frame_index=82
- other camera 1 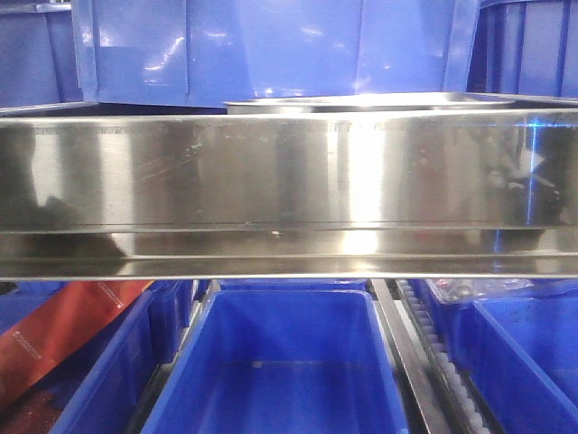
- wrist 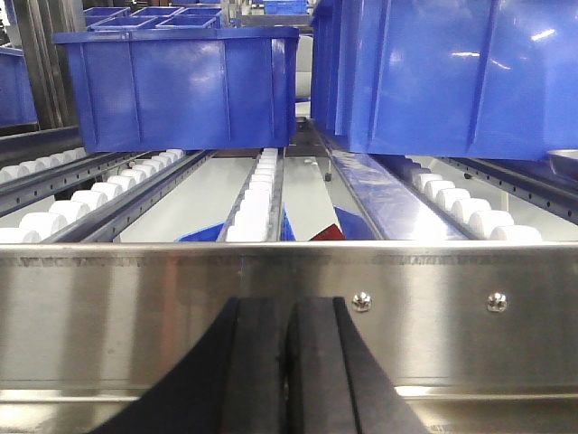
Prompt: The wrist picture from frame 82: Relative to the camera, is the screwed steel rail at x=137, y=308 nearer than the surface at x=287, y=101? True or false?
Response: True.

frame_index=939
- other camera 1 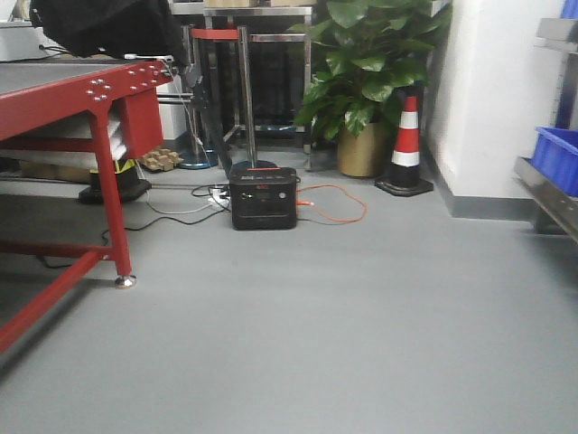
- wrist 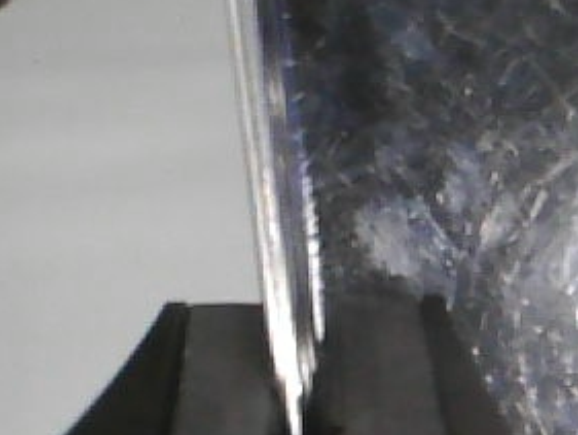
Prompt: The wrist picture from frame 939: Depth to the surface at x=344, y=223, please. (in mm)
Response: 166 mm.

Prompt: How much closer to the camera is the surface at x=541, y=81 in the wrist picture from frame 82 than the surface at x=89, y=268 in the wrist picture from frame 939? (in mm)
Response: 1049 mm.

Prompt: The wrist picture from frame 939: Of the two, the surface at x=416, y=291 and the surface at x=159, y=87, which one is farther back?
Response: The surface at x=159, y=87.

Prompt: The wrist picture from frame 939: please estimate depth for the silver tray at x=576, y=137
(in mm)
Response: 171 mm.

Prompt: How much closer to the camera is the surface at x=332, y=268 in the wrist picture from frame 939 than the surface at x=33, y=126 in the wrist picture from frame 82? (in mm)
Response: 825 mm.

